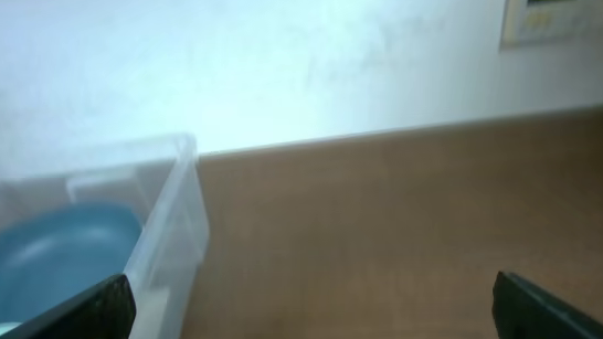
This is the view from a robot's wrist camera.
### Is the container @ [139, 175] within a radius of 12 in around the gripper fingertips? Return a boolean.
False

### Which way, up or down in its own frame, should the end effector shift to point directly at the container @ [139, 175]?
Down

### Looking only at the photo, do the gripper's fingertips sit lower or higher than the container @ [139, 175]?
Lower

